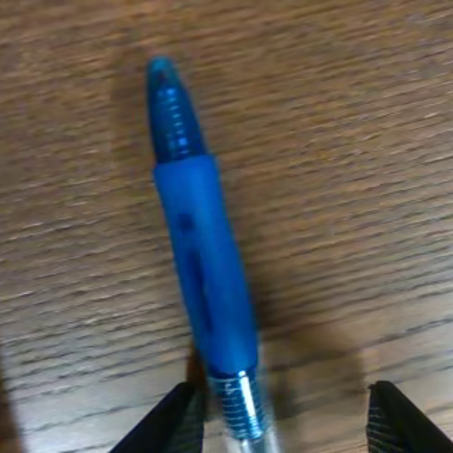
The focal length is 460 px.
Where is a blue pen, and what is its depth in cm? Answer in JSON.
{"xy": [207, 253], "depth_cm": 8.0}
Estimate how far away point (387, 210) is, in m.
0.093
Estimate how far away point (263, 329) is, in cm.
9.8
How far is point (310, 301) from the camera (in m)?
0.097
